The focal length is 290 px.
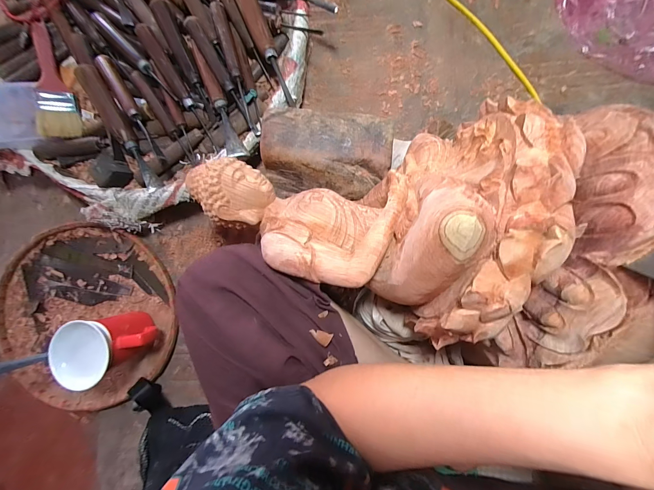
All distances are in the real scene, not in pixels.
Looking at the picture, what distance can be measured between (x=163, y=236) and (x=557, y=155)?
0.518 meters

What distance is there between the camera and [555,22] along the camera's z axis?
0.434 m

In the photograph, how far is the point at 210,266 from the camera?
0.882 ft

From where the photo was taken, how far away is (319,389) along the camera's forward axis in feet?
0.724

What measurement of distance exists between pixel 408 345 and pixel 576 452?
0.252 metres

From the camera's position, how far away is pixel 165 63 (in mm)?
399

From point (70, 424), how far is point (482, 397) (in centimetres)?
72.0

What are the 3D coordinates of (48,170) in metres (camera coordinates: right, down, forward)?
(-0.410, -0.109, 0.425)

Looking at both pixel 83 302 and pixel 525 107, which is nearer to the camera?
pixel 525 107

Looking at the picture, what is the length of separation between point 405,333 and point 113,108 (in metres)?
0.491

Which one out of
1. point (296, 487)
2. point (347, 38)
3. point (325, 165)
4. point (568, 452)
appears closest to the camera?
point (568, 452)

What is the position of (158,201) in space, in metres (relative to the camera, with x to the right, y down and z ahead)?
(-0.240, -0.062, 0.410)

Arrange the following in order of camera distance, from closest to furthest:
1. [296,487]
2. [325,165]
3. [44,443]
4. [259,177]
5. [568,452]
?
[568,452]
[296,487]
[259,177]
[325,165]
[44,443]

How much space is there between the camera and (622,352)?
19.1 cm

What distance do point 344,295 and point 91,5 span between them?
58.3 cm

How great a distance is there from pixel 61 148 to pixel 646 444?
65.1 cm

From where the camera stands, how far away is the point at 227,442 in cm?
20.1

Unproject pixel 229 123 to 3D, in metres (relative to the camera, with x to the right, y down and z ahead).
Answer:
(-0.137, -0.171, 0.406)

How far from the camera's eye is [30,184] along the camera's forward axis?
525 millimetres

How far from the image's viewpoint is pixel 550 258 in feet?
0.605

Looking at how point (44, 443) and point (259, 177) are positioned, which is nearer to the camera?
point (259, 177)

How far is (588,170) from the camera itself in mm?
221

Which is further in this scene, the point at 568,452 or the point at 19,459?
the point at 19,459
